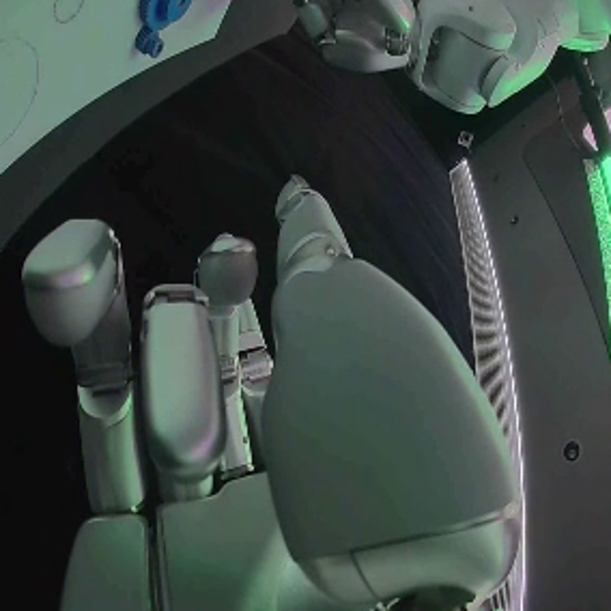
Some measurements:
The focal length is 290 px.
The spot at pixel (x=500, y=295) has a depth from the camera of 1.46 metres.
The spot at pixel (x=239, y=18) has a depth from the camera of 0.37 metres.
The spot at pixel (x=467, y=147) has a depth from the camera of 2.10 metres.
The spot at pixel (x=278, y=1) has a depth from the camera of 0.44 metres.
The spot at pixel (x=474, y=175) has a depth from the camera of 2.03 metres.
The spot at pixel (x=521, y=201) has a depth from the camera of 1.57 metres.
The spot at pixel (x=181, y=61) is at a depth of 0.32 metres.
